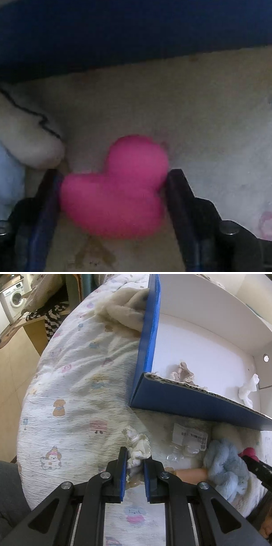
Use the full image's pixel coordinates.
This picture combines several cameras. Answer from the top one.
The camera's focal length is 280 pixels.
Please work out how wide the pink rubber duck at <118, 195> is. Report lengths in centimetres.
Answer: 4
